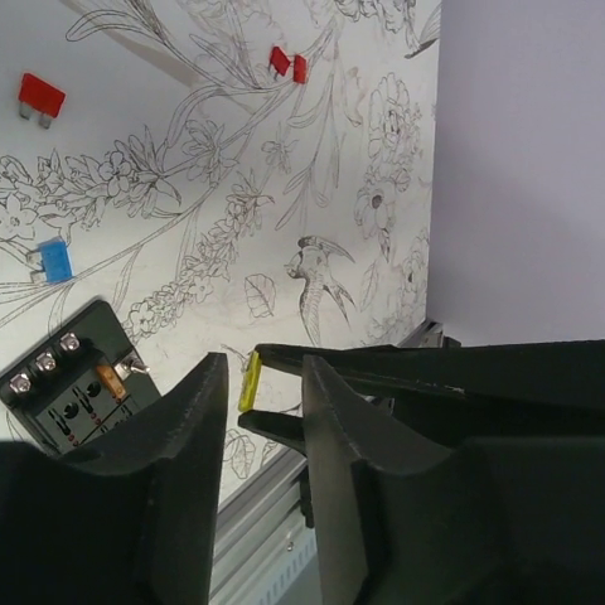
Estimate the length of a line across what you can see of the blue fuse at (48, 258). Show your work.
Real span: about 2.0 cm
Opposite edges: (45, 243), (53, 282)
Span in the image = sqrt((53 - 45)^2 + (282 - 243)^2) = 40 px
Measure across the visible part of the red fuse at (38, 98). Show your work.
Real span: about 1.7 cm
Opposite edges: (29, 117), (46, 83)
Span in the image = sqrt((46 - 29)^2 + (117 - 83)^2) = 38 px
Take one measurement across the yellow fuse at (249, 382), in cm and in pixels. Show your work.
Real span: about 2.0 cm
Opposite edges: (244, 411), (256, 351)
Span in the image = sqrt((256 - 244)^2 + (411 - 351)^2) = 61 px
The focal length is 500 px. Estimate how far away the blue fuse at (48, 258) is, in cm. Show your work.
Distance = focal length * real span / span in the image = 500 * 2.0 / 40 = 25.0 cm
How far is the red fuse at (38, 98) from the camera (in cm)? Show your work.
Distance = focal length * real span / span in the image = 500 * 1.7 / 38 = 22.4 cm
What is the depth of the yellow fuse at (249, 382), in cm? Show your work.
Distance = focal length * real span / span in the image = 500 * 2.0 / 61 = 16.4 cm
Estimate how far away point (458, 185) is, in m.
0.653
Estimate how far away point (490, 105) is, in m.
0.604
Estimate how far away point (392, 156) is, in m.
0.538
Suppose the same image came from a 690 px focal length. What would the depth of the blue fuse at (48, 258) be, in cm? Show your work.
Distance = focal length * real span / span in the image = 690 * 2.0 / 40 = 34.5 cm
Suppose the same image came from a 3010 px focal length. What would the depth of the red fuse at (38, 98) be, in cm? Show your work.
Distance = focal length * real span / span in the image = 3010 * 1.7 / 38 = 134.7 cm
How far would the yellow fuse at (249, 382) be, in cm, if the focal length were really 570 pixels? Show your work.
Distance = focal length * real span / span in the image = 570 * 2.0 / 61 = 18.7 cm
